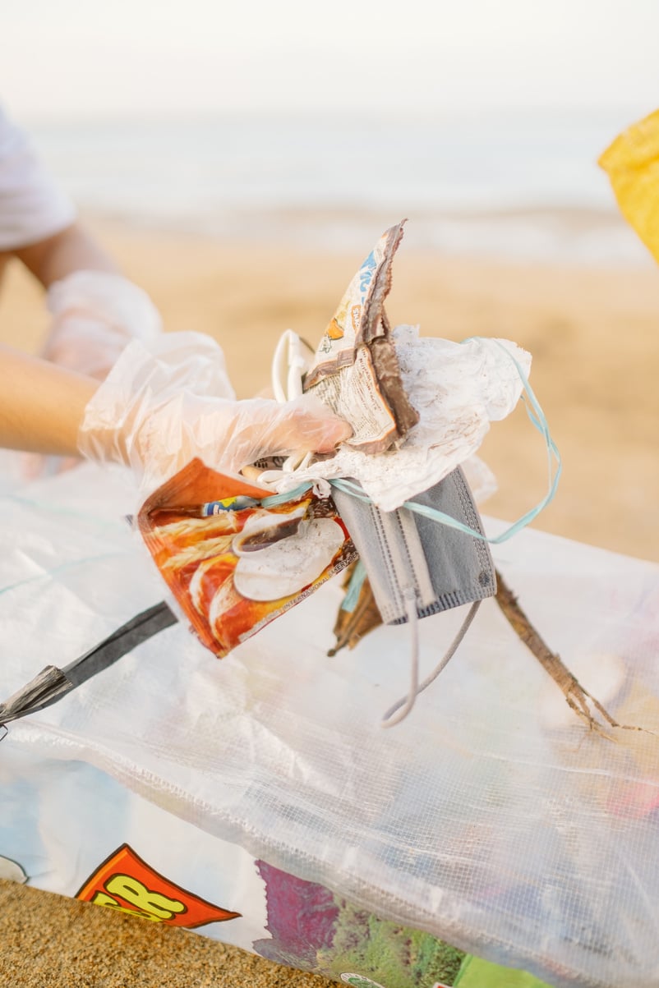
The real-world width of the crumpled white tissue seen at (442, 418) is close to 123 millimetres.
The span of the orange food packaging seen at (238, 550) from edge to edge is 120 millimetres.
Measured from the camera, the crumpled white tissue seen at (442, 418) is 740 millimetres away.
